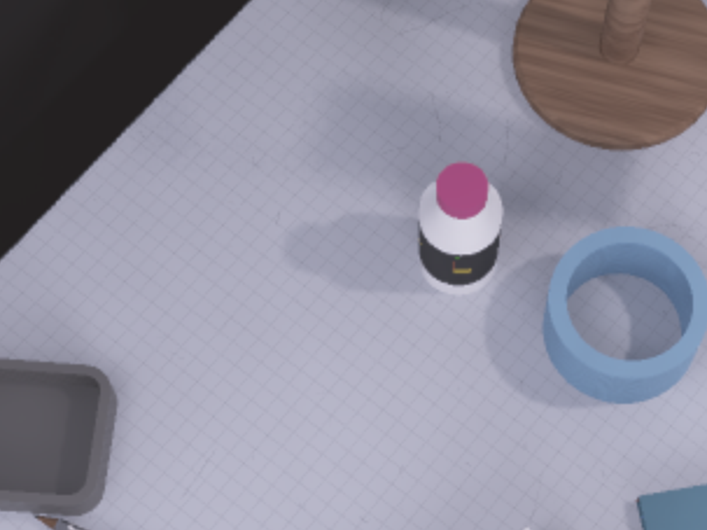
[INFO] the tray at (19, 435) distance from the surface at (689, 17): 50.4 cm
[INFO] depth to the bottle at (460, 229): 96.5 cm
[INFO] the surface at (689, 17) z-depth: 109.6 cm
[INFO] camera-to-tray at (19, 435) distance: 100.9 cm
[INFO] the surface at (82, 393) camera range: 101.8 cm
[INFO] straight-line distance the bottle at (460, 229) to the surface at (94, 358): 24.1 cm
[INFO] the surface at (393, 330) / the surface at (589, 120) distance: 18.8 cm
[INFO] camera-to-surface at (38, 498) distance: 97.1 cm
